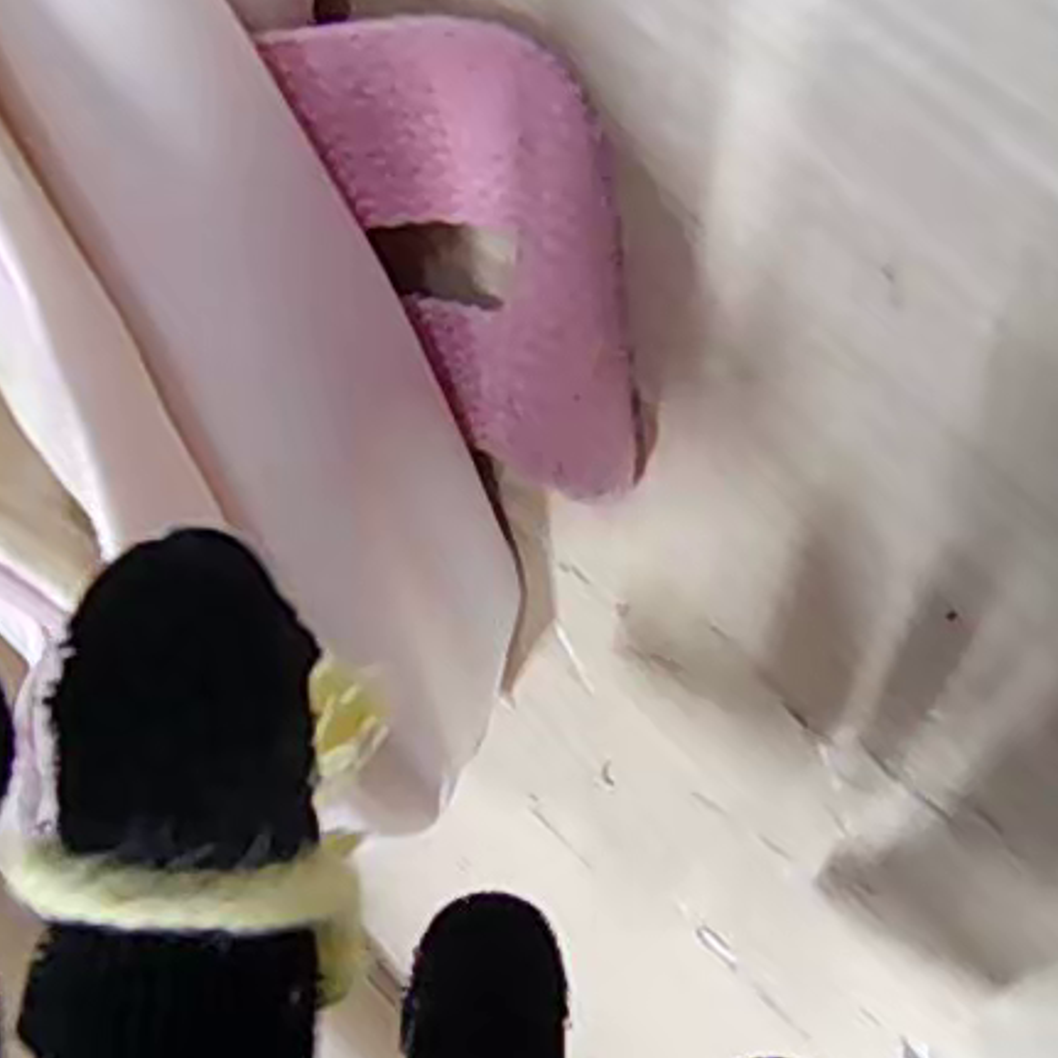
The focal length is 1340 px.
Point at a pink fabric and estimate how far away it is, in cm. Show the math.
Position in the image: (445, 114)
Edges: (392, 20), (635, 469)
Size in pixels = √((635 − 392)² + (469 − 20)²) = 511 px
True size ≈ 5.6 cm
Distance = focal length × true size / size in pixels = 1340 × 5.6 / 511 = 14.7 cm
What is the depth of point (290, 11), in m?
0.154
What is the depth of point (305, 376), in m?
0.161
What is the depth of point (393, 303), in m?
0.163
